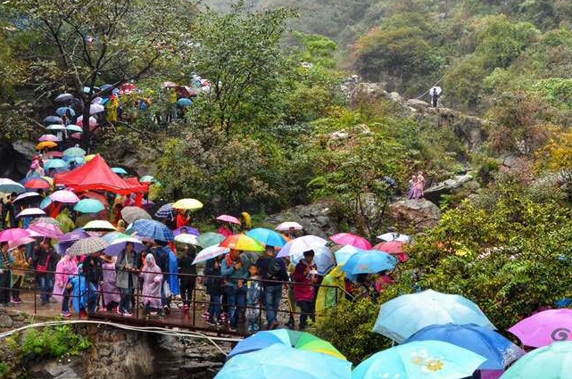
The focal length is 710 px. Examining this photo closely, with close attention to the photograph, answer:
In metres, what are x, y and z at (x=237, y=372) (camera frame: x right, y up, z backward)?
(-0.34, -1.30, -5.04)

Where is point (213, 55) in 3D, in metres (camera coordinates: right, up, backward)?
(-1.97, 3.67, -19.57)

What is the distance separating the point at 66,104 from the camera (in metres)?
22.3

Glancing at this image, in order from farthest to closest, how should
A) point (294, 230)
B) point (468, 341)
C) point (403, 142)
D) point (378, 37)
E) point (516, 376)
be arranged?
point (378, 37) → point (403, 142) → point (294, 230) → point (468, 341) → point (516, 376)

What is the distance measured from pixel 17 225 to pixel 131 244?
13.7 feet

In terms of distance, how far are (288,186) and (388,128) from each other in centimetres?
494

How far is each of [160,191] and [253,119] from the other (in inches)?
145

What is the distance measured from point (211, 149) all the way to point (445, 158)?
7.56m

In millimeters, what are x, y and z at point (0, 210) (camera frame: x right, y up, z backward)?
(-6342, -477, -16027)

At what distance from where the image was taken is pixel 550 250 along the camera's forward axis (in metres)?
9.43

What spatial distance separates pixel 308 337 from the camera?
6.73 meters

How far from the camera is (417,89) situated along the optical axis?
113 ft

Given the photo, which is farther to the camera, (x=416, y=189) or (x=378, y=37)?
(x=378, y=37)

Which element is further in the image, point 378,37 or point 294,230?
point 378,37

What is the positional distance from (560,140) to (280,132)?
7.68 metres

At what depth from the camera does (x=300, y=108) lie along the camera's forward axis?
72.2 ft

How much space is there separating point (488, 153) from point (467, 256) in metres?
11.1

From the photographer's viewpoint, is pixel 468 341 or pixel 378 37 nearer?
pixel 468 341

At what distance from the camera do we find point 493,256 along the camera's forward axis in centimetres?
992

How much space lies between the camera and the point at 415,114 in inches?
965

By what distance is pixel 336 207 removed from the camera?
57.1 feet

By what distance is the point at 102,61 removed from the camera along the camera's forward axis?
19.7m

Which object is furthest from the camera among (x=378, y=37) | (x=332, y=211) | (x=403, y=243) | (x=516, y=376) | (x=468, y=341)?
(x=378, y=37)
